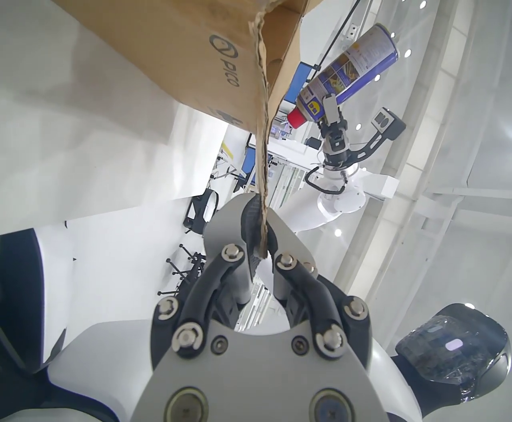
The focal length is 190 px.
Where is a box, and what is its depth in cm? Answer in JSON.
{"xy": [205, 52], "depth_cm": 12.7}
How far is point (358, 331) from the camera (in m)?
0.07
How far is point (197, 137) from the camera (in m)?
0.52
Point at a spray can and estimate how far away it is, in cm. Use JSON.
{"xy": [374, 52], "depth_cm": 26.7}
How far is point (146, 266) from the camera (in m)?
2.19
